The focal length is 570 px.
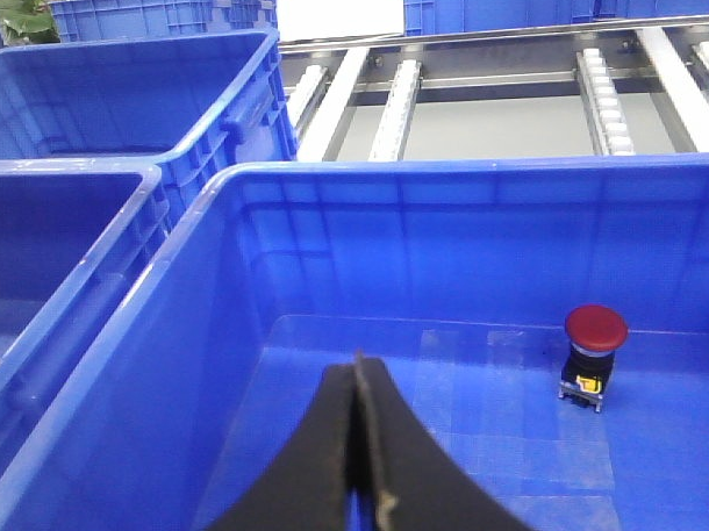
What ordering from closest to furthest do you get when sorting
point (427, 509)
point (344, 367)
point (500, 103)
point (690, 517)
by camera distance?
point (427, 509) < point (344, 367) < point (690, 517) < point (500, 103)

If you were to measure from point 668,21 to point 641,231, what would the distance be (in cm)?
74.4

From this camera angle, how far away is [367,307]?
517 millimetres

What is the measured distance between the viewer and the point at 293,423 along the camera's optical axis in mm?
455

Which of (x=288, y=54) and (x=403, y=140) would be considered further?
(x=288, y=54)

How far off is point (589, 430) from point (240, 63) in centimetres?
58.5

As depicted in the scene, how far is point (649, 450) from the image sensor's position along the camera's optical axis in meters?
0.406

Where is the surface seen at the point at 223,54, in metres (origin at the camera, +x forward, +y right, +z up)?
(0.730, -0.168, 0.272)

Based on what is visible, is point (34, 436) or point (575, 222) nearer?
point (34, 436)

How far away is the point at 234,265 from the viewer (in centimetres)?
45.8

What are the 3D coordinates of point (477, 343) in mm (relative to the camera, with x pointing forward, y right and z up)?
(491, 104, -66)

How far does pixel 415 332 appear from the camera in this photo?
1.668ft

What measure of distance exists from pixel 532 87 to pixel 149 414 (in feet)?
2.945

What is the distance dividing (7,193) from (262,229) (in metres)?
0.234

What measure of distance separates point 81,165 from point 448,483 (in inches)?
19.31

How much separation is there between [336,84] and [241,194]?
550mm

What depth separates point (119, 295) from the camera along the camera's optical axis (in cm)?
39.0

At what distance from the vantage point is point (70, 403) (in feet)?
0.941

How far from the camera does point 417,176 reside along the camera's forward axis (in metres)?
0.417

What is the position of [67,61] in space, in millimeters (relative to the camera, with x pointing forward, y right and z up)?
(774, -392, 280)

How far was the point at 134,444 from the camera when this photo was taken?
0.330 metres

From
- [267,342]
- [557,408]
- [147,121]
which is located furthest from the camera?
[147,121]
